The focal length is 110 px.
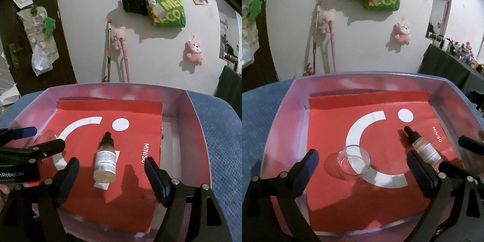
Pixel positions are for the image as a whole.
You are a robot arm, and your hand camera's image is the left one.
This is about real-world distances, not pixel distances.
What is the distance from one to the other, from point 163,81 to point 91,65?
875 mm

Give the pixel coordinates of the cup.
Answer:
(48,133)

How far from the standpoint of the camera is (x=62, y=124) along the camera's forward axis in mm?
232

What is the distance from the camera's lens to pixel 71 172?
0.082 metres

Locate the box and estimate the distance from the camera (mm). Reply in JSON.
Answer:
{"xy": [195, 130], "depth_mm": 123}

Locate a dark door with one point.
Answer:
(18,46)

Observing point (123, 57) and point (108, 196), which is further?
point (123, 57)

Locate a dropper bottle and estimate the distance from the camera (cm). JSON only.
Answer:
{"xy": [105, 162], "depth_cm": 13.0}

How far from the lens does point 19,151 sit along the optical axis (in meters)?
0.074

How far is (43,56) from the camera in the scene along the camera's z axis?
731 mm

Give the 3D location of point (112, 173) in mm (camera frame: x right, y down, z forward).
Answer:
(-10, 62, 124)

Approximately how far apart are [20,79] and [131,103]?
3.280 ft

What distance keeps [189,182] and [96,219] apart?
12.1 cm

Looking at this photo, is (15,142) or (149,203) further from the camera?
(15,142)

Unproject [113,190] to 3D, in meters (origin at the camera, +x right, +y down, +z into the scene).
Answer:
(-0.008, 0.090, 0.127)

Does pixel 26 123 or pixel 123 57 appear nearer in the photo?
pixel 26 123

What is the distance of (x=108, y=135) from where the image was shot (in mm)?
186

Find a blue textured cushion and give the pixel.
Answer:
(226, 149)

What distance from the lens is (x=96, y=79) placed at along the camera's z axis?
1390mm

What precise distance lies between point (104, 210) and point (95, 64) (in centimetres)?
141.5

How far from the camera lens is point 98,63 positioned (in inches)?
48.09

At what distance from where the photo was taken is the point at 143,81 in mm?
1243
